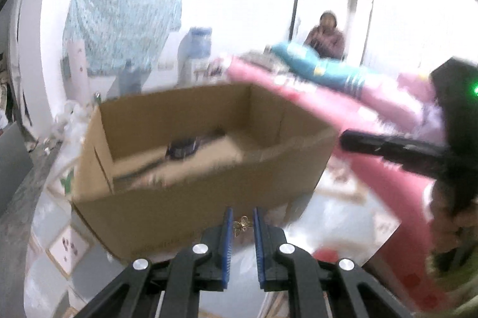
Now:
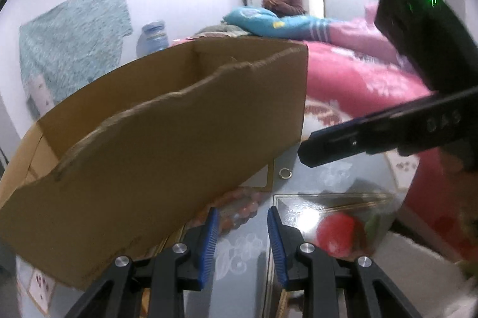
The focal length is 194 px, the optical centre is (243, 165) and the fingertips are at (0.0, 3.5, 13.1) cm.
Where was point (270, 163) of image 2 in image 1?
[289, 203]
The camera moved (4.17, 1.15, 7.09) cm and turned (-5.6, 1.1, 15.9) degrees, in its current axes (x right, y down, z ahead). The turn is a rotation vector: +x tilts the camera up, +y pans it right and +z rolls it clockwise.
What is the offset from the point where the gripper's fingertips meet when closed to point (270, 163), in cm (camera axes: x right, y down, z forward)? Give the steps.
Match in image 1: (289, 203)
Lens distortion: too large to triangulate
Estimated depth ≈ 20.4 cm
Right of the camera = (x - centre x) · depth / focal length = (270 - 243) · 20.4 / 194 = 2.8 cm
Down from the camera = (y - centre y) · depth / focal length = (163 - 165) · 20.4 / 194 = -0.2 cm
From the fingertips = (right, down, depth) - fingertips = (2.8, -0.2, 20.4) - (0.0, 3.5, 13.1) = (2.8, -3.7, 7.3) cm
Between the fingers? no
